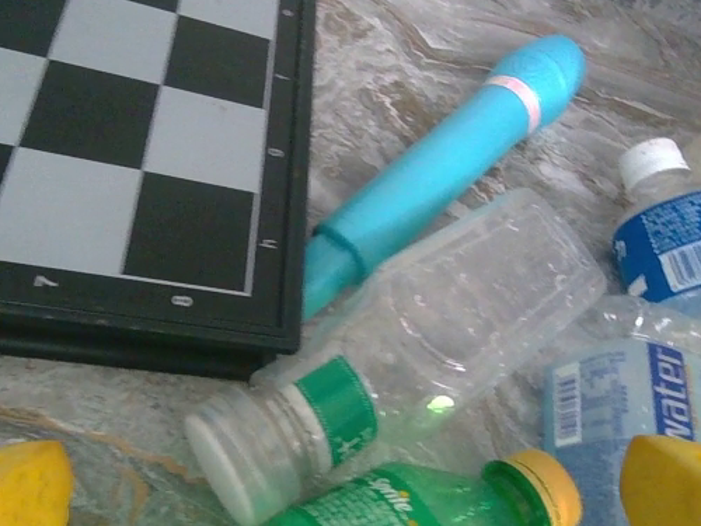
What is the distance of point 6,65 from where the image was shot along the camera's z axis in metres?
0.186

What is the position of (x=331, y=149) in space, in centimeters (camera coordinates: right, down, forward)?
(-1.0, -5.6, 27.3)

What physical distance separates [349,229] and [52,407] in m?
0.124

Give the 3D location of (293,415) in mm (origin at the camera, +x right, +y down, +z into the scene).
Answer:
(-17, 45, 162)

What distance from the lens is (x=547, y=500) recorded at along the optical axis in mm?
180

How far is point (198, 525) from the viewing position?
0.598ft

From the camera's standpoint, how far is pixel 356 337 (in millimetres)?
180

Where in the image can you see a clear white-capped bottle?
(440, 333)

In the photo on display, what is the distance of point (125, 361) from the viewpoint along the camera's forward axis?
0.191 metres

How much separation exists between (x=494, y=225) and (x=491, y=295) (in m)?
0.032

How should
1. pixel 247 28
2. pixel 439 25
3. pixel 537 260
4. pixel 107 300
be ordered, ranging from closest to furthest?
pixel 107 300 → pixel 537 260 → pixel 247 28 → pixel 439 25

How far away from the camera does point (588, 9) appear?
419 millimetres

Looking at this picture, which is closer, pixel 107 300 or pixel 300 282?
pixel 107 300

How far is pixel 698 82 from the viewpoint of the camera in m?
0.429

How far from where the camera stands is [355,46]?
1.023 feet

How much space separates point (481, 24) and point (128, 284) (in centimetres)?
29.8

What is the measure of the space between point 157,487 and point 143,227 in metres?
0.087

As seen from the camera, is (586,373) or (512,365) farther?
(586,373)
